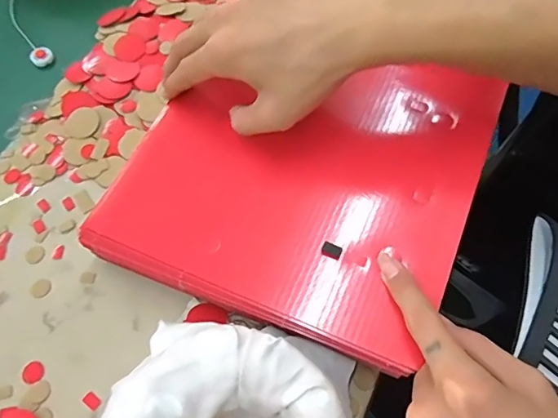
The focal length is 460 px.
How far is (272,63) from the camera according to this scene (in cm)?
26.0

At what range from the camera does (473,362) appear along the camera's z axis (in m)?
0.210

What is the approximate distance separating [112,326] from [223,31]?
0.204 metres

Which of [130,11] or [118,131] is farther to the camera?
[130,11]

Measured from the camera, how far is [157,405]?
0.745ft

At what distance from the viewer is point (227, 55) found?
0.269 m

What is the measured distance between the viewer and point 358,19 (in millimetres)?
249

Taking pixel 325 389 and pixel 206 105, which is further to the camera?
pixel 206 105

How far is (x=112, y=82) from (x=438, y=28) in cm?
27.7

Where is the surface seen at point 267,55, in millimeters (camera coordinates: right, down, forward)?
(-6, -86, 260)

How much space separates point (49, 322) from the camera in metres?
0.317

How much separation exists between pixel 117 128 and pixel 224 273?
0.582ft

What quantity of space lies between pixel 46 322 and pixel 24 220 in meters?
0.086

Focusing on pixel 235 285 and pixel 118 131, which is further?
pixel 118 131

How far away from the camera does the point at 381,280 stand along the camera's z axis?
0.894ft

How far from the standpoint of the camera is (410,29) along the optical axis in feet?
0.807

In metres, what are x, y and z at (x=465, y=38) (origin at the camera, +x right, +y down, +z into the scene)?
(0.098, -0.089, 0.243)

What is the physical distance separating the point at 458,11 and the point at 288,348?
19.7cm

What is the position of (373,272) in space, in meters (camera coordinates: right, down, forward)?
(0.056, 0.037, 0.275)

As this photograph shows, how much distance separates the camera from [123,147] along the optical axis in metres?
0.374

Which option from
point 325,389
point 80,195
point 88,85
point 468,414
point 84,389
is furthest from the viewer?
point 88,85

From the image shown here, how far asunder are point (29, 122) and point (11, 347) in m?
0.190

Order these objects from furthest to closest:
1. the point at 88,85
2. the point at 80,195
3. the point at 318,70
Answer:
the point at 88,85 → the point at 80,195 → the point at 318,70
